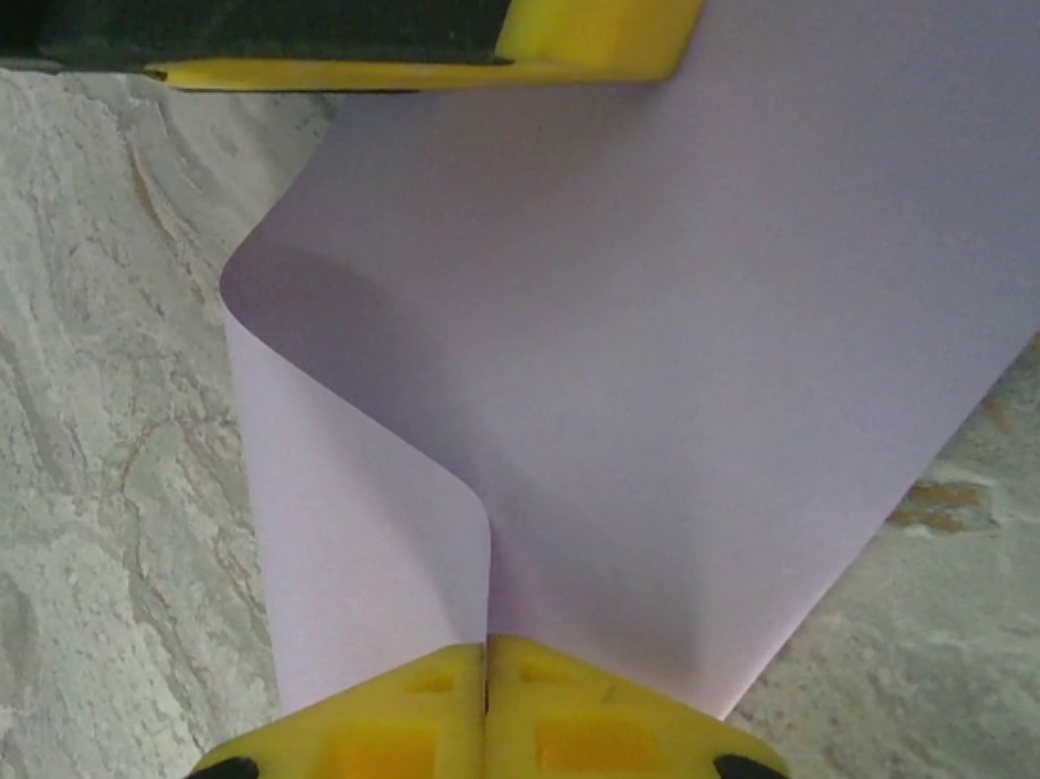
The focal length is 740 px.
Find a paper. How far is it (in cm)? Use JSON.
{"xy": [691, 314], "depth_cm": 9.0}
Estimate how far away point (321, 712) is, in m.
0.073
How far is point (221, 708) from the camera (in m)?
0.133
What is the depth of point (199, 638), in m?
0.136
